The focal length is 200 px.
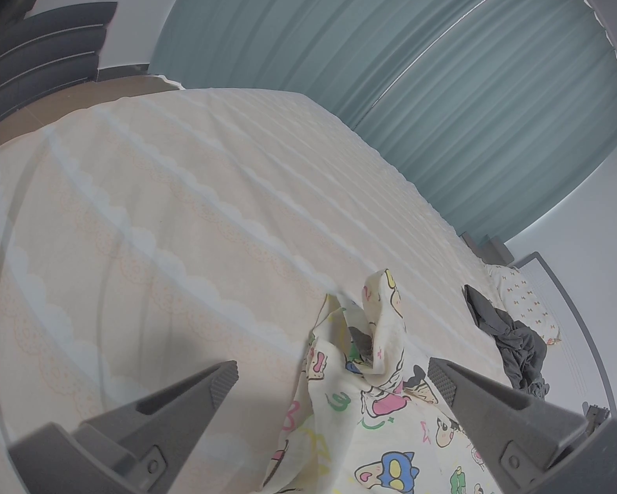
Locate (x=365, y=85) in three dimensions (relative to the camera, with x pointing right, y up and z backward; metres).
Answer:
(0.320, 0.991, -1.024)

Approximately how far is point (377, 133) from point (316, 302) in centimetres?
134.8

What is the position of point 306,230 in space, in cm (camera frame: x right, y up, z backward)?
(-0.2, 2.0, -23.7)

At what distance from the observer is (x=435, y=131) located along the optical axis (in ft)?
3.50

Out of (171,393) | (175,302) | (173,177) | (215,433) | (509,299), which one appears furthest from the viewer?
(509,299)

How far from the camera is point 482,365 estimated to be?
0.955 feet

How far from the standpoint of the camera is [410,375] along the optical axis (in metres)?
0.12

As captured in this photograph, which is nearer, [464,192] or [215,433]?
[215,433]

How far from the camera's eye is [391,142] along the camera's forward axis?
1192 mm

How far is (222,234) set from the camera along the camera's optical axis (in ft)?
0.55

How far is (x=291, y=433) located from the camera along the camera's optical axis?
9.1cm

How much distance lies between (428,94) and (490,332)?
1319mm

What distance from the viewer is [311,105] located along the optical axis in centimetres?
81.9

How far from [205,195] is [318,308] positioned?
0.15 meters

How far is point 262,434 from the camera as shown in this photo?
0.288 ft

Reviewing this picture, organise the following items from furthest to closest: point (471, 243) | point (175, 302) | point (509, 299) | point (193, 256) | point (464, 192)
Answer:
point (471, 243) → point (464, 192) → point (509, 299) → point (193, 256) → point (175, 302)

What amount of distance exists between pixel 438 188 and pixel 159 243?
1634 mm

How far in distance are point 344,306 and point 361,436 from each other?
0.340 ft

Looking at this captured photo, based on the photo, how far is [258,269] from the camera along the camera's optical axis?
0.17 meters

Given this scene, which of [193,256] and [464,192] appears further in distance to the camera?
[464,192]

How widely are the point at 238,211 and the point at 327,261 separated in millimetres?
106

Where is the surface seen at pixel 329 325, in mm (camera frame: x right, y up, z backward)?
(17, -64, -159)
